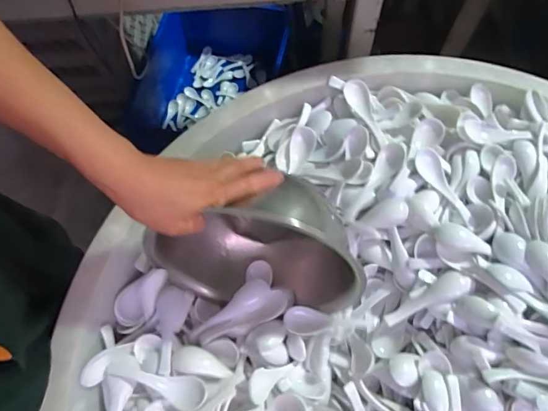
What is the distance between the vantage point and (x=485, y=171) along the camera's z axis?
1.723 feet

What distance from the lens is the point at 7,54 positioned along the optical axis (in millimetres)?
310

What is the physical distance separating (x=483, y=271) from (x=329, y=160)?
24.4 centimetres

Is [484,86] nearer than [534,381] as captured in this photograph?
No

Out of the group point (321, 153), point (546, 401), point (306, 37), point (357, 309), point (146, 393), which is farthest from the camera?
point (306, 37)

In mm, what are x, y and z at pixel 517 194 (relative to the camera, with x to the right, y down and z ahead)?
(312, -14, 516)

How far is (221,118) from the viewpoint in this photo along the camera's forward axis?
1.909 ft

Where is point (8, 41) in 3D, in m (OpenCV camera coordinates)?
(-0.198, -0.122, 0.317)

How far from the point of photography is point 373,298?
0.545 meters

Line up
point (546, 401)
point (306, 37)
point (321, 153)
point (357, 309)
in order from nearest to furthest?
point (546, 401) < point (357, 309) < point (321, 153) < point (306, 37)

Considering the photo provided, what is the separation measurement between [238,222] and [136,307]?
167mm

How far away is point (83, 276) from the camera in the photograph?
475mm

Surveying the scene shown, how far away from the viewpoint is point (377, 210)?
1.715 ft

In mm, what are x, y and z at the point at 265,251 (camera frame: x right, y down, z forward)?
(-11, 65, 584)

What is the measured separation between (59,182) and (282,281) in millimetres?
1013

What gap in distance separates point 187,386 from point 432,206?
0.370 metres

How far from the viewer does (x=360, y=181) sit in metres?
0.554

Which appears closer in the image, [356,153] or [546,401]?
[546,401]

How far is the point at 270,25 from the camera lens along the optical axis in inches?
56.18

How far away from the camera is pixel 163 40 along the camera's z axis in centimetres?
144.9

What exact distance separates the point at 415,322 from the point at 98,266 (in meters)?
0.392

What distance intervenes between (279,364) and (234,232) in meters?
0.185

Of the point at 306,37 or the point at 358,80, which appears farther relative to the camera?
the point at 306,37
